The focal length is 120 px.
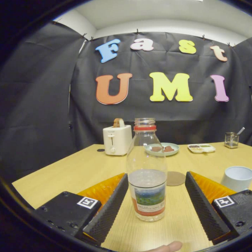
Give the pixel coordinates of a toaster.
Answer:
[117,139]

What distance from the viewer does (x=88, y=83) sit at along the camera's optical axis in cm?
96.1

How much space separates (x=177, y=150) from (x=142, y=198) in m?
0.50

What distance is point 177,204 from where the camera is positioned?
180 mm

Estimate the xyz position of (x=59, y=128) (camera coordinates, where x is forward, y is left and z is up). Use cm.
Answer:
(85.8, 56.1, -2.0)

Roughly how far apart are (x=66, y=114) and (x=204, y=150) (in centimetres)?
107.6

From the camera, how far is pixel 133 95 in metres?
0.89

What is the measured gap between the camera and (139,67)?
0.89m

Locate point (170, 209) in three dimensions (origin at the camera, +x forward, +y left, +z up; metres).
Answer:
(0.167, -0.076, -0.199)

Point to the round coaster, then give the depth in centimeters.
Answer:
(176,178), 29.8 centimeters

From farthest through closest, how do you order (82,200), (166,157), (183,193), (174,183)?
1. (166,157)
2. (174,183)
3. (183,193)
4. (82,200)

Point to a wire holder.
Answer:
(231, 139)

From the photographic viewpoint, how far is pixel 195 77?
79.6 centimetres

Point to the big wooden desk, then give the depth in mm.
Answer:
[74,168], 427 mm

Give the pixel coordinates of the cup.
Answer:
[237, 178]

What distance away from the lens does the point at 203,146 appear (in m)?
0.59

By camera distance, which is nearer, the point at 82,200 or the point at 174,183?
the point at 82,200

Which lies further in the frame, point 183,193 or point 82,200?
point 183,193

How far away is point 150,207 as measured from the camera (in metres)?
0.13

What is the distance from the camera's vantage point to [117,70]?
0.93 metres

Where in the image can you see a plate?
[162,149]

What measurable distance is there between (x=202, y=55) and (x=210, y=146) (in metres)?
1.04

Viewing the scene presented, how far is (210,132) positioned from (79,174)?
96.7 centimetres
